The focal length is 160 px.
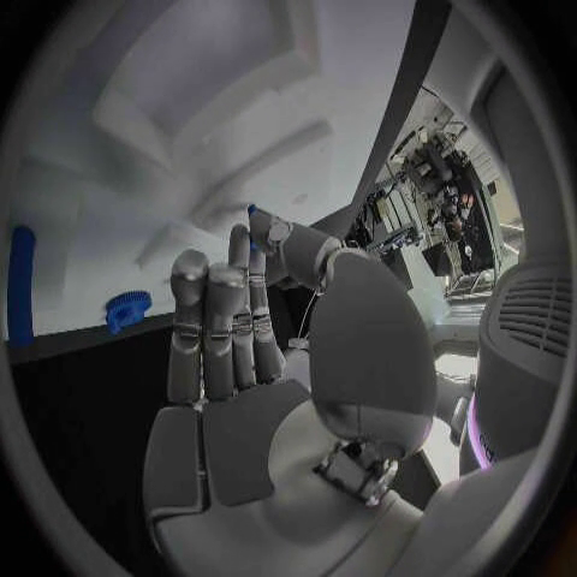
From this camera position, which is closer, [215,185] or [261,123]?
[261,123]

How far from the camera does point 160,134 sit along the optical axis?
0.151ft

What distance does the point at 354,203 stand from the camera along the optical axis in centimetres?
24.5

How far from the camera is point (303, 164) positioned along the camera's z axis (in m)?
0.109

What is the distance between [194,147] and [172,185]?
0.025 meters

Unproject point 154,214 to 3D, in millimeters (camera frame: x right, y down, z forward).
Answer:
(-85, -38, 82)

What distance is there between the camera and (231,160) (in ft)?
0.266

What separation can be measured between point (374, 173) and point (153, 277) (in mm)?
289

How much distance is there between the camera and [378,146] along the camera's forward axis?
0.123m

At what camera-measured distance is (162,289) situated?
0.182 metres

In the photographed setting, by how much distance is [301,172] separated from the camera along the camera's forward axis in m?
0.116

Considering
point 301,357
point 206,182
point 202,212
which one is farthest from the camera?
point 301,357

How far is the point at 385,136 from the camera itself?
11.1 cm

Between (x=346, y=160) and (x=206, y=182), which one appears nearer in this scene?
(x=206, y=182)

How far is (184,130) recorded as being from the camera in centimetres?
5.1

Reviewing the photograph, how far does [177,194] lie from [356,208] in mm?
289

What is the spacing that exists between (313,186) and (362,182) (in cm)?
9.3

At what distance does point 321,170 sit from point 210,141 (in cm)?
9.5

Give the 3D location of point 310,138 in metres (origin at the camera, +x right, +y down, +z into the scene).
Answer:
(0.018, -0.079, 0.090)

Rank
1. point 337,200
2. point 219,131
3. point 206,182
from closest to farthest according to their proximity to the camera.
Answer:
point 219,131 → point 206,182 → point 337,200

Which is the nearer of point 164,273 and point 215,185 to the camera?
point 215,185

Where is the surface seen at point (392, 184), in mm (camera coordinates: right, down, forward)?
(863, -656, 1017)

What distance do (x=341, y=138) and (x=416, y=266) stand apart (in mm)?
3569
